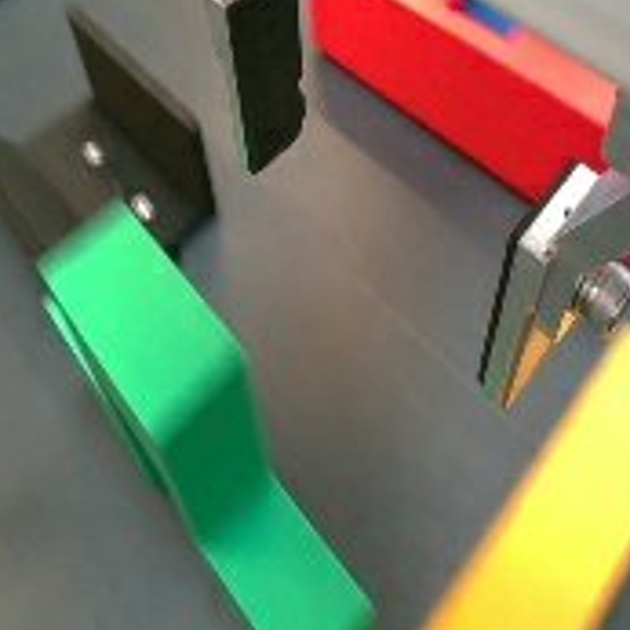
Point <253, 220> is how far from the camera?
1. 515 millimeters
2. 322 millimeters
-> 2
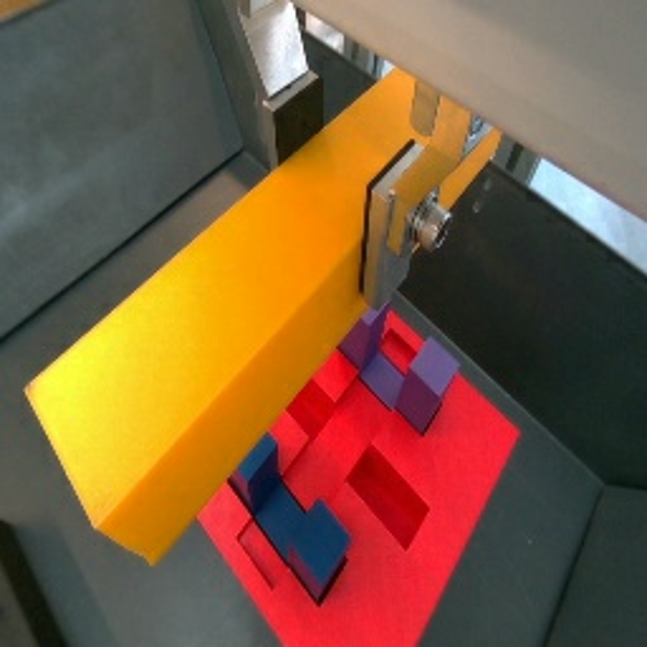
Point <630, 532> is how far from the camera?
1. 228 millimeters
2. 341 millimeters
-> 2
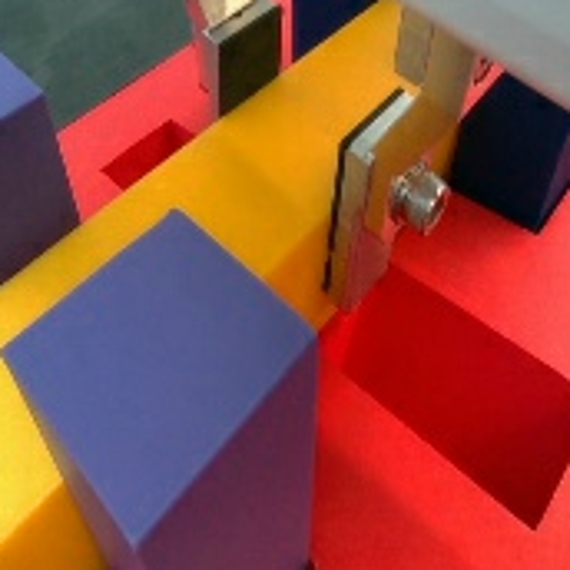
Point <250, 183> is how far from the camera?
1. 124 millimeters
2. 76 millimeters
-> 1
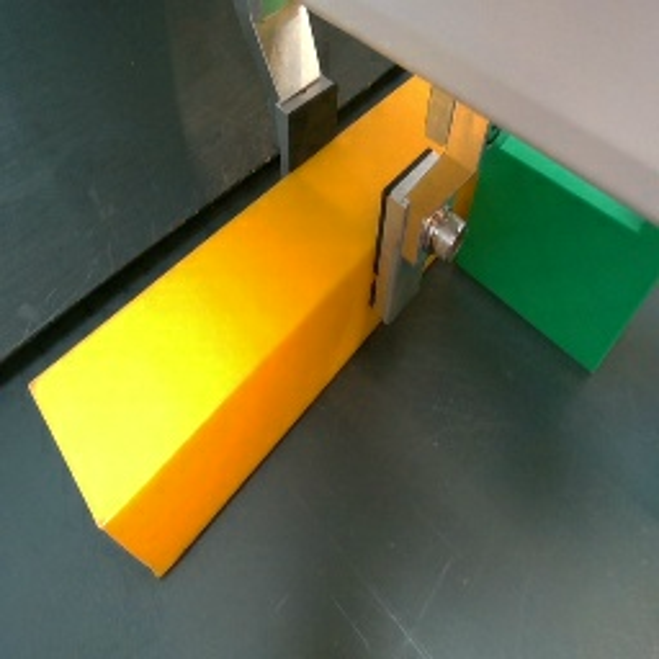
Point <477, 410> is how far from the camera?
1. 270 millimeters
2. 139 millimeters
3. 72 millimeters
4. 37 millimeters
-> 2
